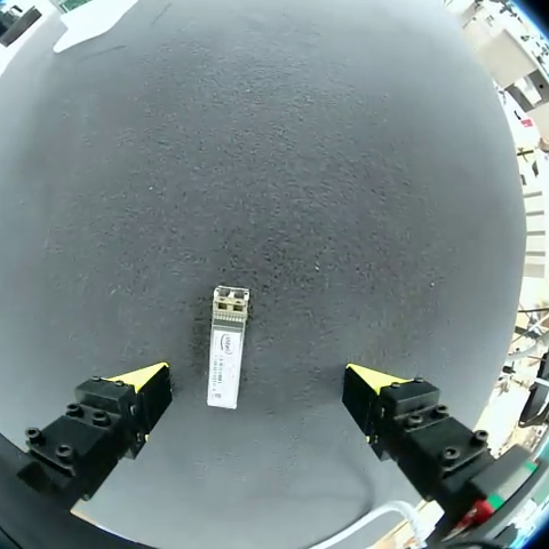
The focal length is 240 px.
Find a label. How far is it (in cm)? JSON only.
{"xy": [225, 366], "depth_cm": 9.5}
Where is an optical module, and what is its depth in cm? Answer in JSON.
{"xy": [228, 304], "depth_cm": 9.2}
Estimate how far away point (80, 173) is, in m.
0.093
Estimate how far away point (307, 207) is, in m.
0.096
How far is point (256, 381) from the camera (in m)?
0.100
